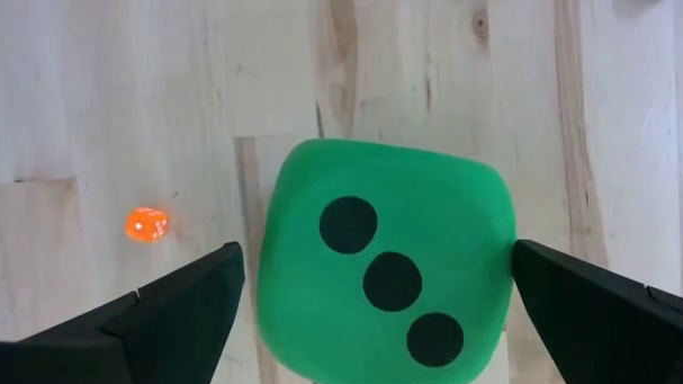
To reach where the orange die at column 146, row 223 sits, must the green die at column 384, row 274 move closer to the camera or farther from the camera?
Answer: Farther.
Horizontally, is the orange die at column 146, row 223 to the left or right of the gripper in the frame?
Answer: Left.
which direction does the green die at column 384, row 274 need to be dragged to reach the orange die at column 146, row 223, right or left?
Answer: Left.
